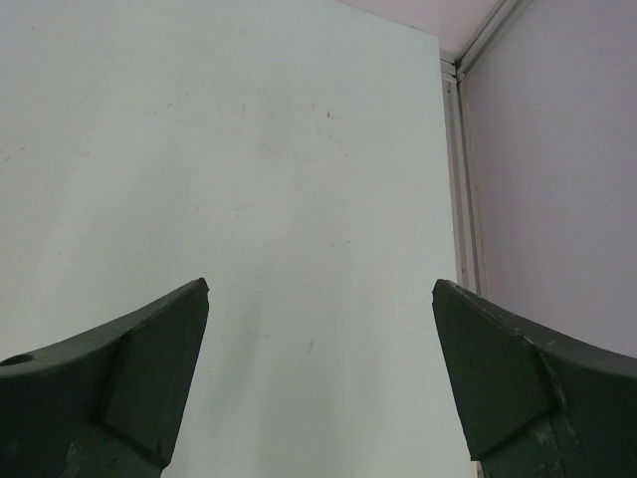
Input: Given the spot at (349,260) and the spot at (432,34), return the one farther from the camera.
Output: The spot at (432,34).
Input: Would you say the spot at (40,84) lies more than 30 cm from where the camera is? Write 1 for yes and 0 for no.
Output: 1
Input: Depth order question: does the spot at (439,67) come after the spot at (263,109) going away from the camera? Write 1 for yes and 0 for no.
Output: 1
Input: Estimate the camera's range to the spot at (477,211).
Output: 56.6 cm.
Input: Give the depth of the spot at (56,246) relative to the camera.
Output: 33.6 cm.
Input: how far is it the spot at (349,260) to the spot at (432,34)
Output: 44.5 cm.
